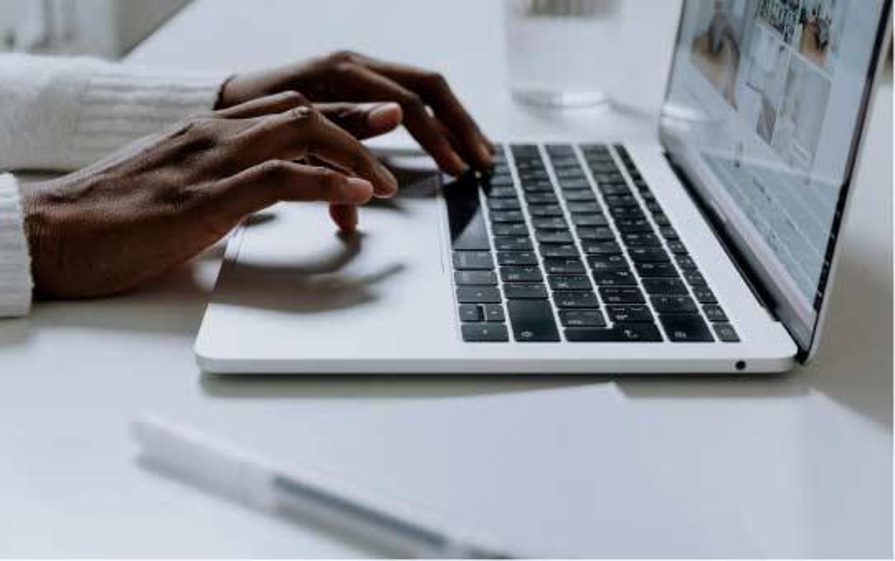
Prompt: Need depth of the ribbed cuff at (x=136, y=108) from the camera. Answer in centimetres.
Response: 77.9 centimetres

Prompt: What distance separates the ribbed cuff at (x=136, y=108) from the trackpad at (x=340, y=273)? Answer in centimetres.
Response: 17.0 centimetres

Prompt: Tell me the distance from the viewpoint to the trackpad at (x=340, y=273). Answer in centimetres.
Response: 66.1 centimetres

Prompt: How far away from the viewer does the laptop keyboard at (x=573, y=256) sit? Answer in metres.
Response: 0.676 metres

